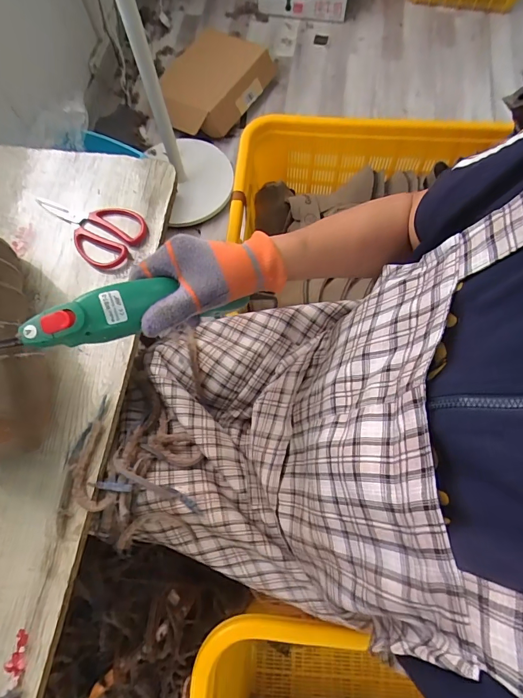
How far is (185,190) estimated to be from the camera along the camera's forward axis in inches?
46.59

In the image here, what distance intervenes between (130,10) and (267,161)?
0.388 metres

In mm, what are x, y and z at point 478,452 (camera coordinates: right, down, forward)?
(113, 54, 197)

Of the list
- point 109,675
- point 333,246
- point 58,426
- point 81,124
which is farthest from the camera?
point 81,124

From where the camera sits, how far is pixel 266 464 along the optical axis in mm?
432

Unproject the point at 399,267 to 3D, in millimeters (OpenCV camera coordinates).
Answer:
(126, -74, 345)

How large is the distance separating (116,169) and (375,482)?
2.010 ft

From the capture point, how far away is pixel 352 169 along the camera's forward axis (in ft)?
2.913

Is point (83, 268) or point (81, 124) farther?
point (81, 124)

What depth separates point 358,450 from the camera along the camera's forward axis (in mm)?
260

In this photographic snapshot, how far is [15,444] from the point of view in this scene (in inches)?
16.30

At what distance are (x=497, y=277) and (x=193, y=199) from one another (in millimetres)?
1111

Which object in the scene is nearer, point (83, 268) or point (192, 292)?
point (192, 292)

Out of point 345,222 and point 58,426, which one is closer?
point 345,222

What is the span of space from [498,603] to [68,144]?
4.283ft

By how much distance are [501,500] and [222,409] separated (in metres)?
0.404

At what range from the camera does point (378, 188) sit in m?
0.855

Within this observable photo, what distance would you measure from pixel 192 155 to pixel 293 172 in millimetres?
446

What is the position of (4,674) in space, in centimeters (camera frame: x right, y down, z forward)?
(-26.9, 34.0, 39.5)

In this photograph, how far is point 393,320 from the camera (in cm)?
29.0

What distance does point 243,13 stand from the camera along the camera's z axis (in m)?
1.261

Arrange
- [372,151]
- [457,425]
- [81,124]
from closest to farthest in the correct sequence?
1. [457,425]
2. [372,151]
3. [81,124]

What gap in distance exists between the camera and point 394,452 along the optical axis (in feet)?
0.768
